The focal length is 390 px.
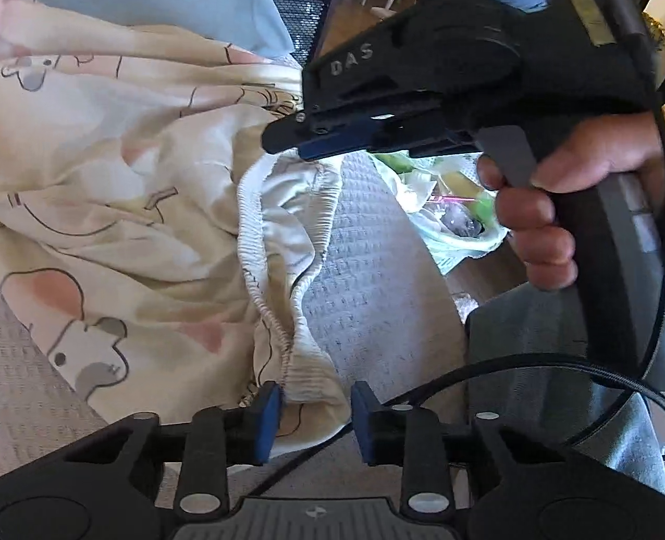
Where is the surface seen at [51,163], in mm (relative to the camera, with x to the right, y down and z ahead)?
(-152, -62, 167)

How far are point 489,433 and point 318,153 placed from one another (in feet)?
0.543

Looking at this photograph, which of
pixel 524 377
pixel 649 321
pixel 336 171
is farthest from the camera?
pixel 336 171

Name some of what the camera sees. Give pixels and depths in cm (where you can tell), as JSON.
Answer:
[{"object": "black cable", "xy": [559, 360]}, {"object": "elastic waistband", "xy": [254, 254], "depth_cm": 18.5}]

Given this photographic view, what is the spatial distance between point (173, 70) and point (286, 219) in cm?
14.8

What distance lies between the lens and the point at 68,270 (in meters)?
0.152

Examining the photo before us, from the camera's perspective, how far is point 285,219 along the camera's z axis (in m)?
0.210

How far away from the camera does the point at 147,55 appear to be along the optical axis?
0.787 feet

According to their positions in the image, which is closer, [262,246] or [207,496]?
[207,496]

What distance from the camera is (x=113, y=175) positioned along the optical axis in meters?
0.189

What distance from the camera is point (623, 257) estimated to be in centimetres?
10.5

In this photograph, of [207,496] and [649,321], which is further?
[649,321]

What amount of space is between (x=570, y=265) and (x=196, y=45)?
0.300 meters

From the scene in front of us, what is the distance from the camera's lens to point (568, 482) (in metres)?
0.056

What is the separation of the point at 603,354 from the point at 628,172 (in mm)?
66

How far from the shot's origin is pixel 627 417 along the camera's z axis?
0.543 ft

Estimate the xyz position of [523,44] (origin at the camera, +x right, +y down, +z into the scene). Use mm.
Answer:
(59, -70, 94)

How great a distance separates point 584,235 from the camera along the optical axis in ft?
0.379
